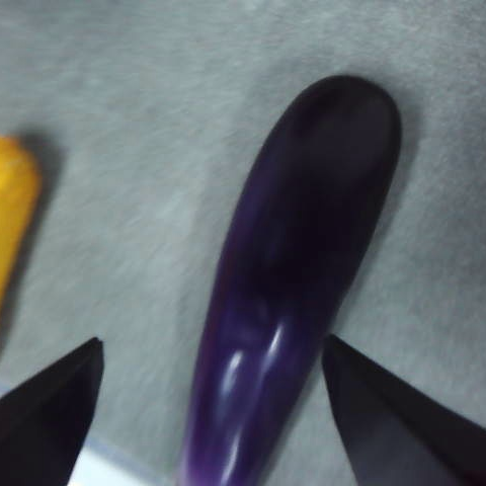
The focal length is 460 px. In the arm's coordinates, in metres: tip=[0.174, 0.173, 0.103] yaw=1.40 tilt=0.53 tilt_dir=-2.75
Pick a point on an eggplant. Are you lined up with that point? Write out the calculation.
Eggplant: at (318, 182)
Spot straight below the gripper: (247, 333)
Gap right in the picture ≈ 0.024 m
Gap up in the picture ≈ 0.053 m
Picture right, in the arm's axes = (cos(yaw), sin(yaw)) = (cos(1.40), sin(1.40)) = (0.170, 0.985)
Picture up, in the arm's axes = (-sin(yaw), cos(yaw)) = (-0.985, 0.170)
Move = gap right × picture right + gap up × picture up = 0.024 × (0.170, 0.985) + 0.053 × (-0.985, 0.170) = (-0.048, 0.033) m
Goal = tip + move = (0.174, 0.173) + (-0.048, 0.033) = (0.126, 0.206) m
Distance to move = √((-0.048)² + 0.033²) = 0.058 m
Lined up (within 0.02 m)? 0.058 ≥ 0.02, so no
